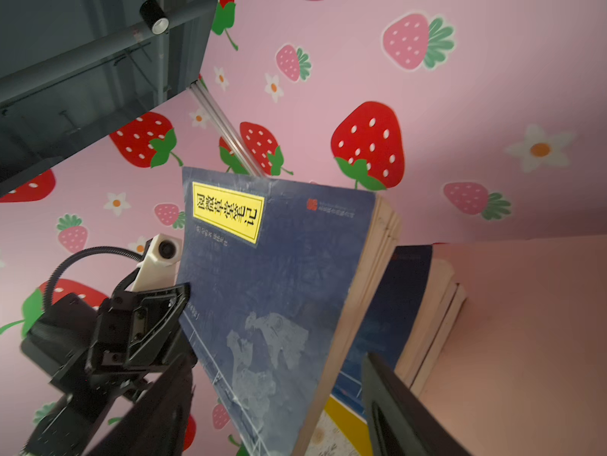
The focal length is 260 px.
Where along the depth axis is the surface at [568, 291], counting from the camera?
Around 19.9 centimetres.
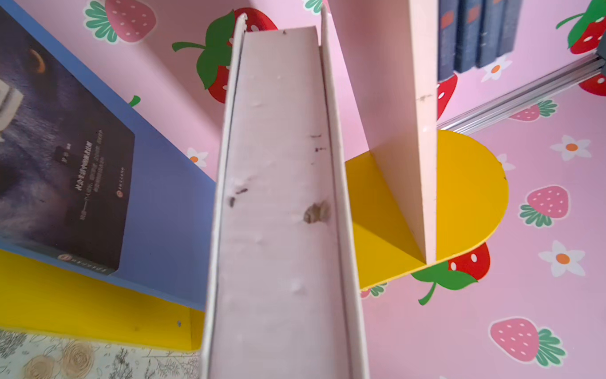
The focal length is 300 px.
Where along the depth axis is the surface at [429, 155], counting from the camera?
Around 21.7 centimetres.
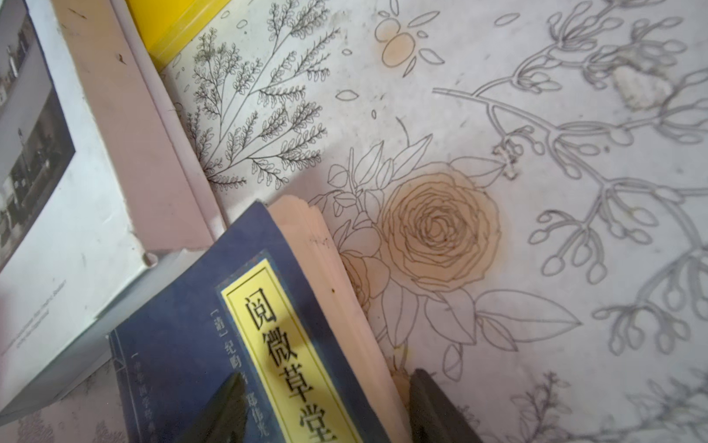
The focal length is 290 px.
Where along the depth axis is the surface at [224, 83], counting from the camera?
Around 14.7 centimetres.
